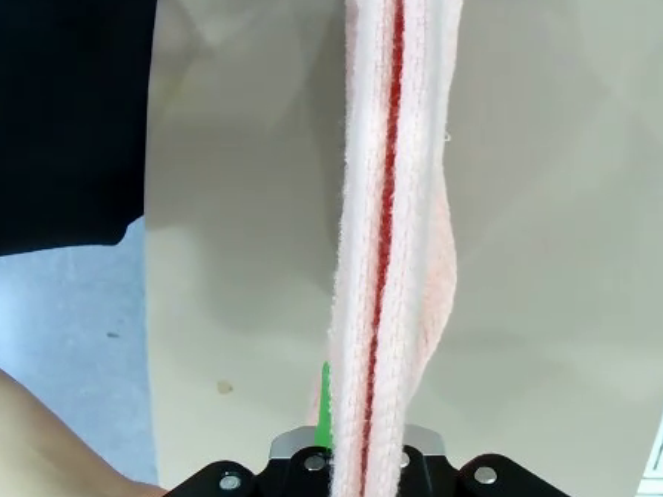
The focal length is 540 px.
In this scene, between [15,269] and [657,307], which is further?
[15,269]

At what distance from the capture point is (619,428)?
0.507 m

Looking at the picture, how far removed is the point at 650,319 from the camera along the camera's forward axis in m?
0.482

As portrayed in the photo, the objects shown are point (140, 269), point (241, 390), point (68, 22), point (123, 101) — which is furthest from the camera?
point (140, 269)

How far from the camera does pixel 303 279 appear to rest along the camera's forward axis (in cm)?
56.0

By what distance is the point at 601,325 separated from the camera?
1.629 feet

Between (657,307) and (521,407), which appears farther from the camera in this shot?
(521,407)

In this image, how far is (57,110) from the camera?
45.9 centimetres

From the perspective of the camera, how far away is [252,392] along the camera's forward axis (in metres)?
0.598

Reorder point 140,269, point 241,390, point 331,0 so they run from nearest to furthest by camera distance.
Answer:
point 331,0
point 241,390
point 140,269

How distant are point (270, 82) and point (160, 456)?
0.485 meters

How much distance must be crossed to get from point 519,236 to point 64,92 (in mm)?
465

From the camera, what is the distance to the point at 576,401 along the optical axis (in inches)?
20.28

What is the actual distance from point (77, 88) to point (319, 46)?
0.246 meters

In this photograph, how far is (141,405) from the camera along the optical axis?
172.6 cm

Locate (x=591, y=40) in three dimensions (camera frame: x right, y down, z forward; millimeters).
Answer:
(249, -203, 453)

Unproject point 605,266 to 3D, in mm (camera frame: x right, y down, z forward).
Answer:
(272, 18, 486)

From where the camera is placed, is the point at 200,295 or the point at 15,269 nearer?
the point at 200,295

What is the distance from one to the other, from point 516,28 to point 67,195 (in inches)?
18.91

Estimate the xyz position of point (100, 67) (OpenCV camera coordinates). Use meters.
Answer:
(-0.241, -0.186, 0.501)

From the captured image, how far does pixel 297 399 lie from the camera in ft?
1.923

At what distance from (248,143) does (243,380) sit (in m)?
0.265
